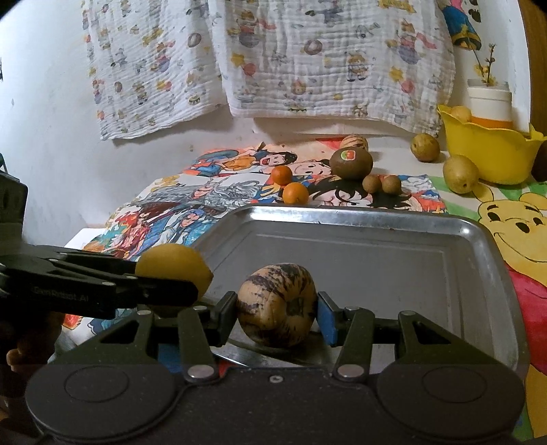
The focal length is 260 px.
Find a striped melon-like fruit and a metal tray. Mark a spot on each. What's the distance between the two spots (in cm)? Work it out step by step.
Striped melon-like fruit: pixel (277, 304), depth ≈ 12.0 cm
Metal tray: pixel (376, 219), depth ≈ 25.8 cm
Gap in the image plane ≈ 11.7 cm
Depth gap = 25.8 - 12.0 = 13.8 cm
Distance = √(gap in the image plane² + depth gap²) = √(11.7² + 13.8²) = 18.1 cm
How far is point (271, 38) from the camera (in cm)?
39.0
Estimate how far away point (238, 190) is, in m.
0.40
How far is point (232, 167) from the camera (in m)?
0.51
